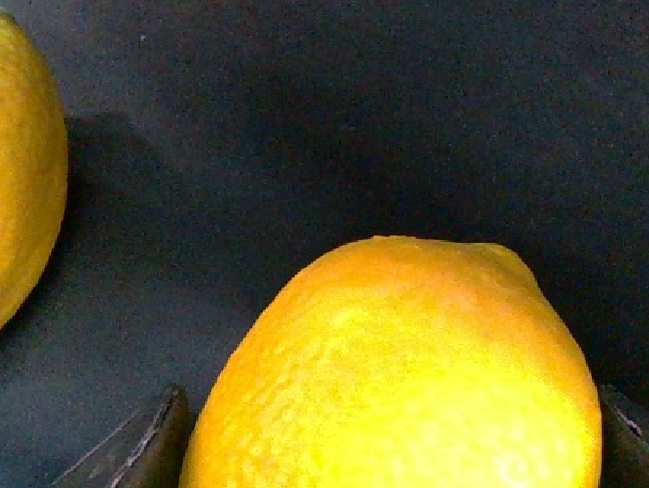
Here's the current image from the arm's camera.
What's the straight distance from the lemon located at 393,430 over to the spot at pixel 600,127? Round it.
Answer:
around 5 inches
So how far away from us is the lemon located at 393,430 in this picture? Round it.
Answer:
around 3 inches
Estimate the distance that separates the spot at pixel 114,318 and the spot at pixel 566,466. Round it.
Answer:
around 4 inches
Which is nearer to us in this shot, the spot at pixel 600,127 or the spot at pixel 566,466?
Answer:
the spot at pixel 566,466
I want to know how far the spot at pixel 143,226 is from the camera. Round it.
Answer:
around 6 inches
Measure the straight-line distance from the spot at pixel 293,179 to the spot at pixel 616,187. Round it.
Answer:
around 3 inches
